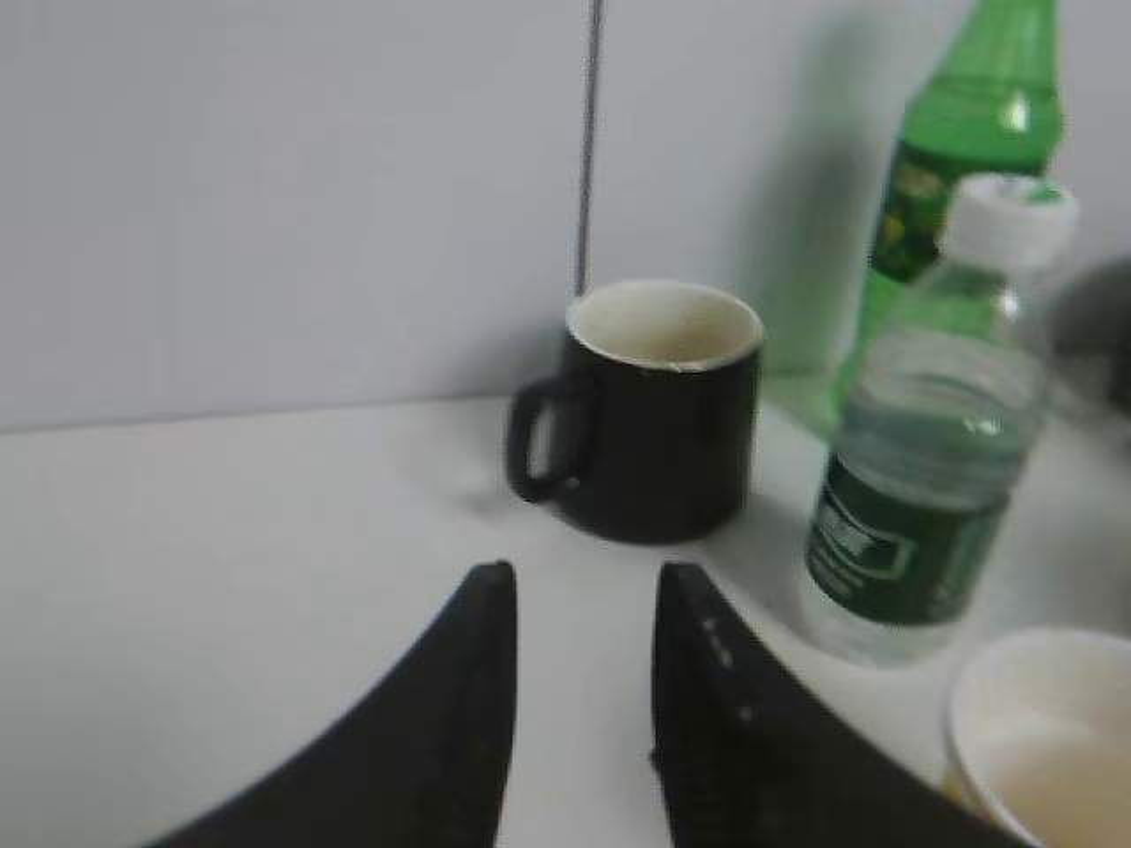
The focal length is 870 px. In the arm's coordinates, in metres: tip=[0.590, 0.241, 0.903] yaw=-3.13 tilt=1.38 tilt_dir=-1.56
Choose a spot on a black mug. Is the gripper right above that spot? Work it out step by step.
Black mug: pixel (654, 416)
Spot straight below the gripper: below the picture
Error right in the picture ~ 0.033 m
Error up in the picture ~ 0.193 m
Picture right, in the arm's axes = (cos(yaw), sin(yaw)) = (cos(-3.13), sin(-3.13)) = (-1.000, -0.012)
Picture up, in the arm's axes = (-sin(yaw), cos(yaw)) = (0.012, -1.000)
Move = error right * picture right + error up * picture up = 0.033 * (-1.000, -0.012) + 0.193 * (0.012, -1.000) = (-0.031, -0.193) m
Target = tip + move = (0.590, 0.241) + (-0.031, -0.193) = (0.559, 0.048) m
Length of the move = sqrt((-0.031)**2 + (-0.193)**2) = 0.195 m
Lined up (within 0.02 m)? 0.195 >= 0.02, so no
